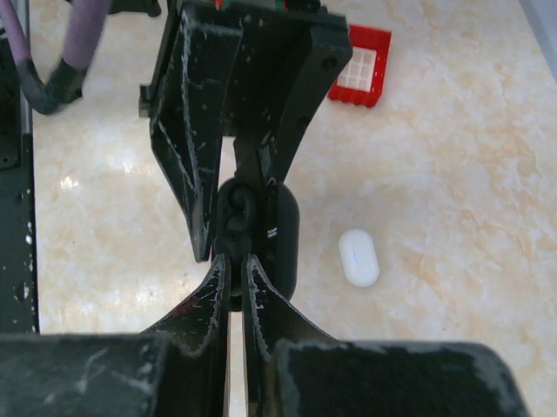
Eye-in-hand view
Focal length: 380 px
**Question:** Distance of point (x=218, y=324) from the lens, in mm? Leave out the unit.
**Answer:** 81

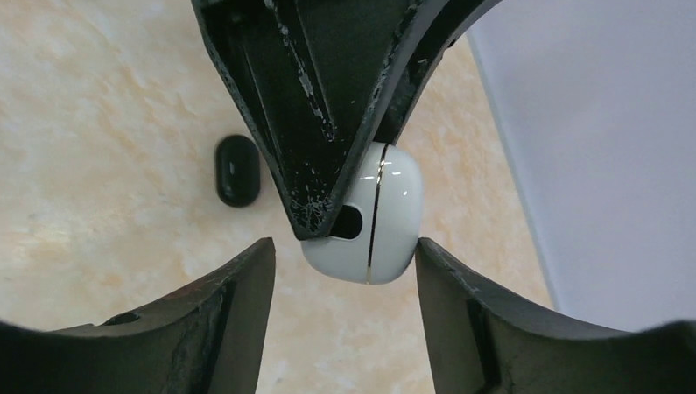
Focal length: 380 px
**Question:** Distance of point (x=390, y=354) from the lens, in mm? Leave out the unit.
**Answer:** 413

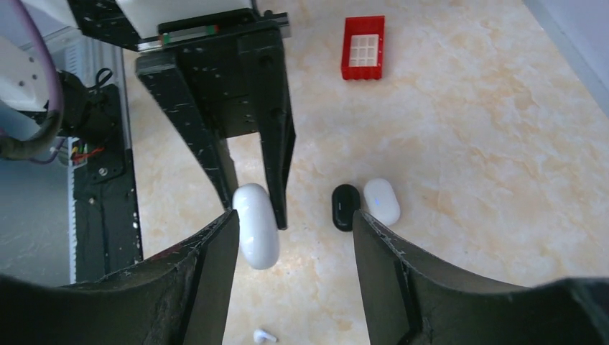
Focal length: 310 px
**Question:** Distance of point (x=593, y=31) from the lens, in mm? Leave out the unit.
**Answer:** 432

